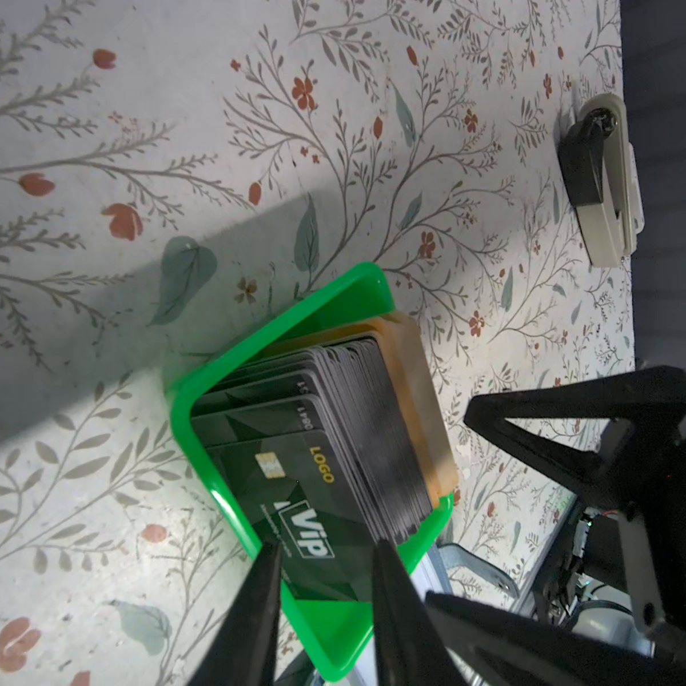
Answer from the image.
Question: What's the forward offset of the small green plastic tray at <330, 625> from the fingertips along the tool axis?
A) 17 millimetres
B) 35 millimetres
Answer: B

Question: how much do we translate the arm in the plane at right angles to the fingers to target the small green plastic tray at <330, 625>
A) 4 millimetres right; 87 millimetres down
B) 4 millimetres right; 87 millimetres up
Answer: A

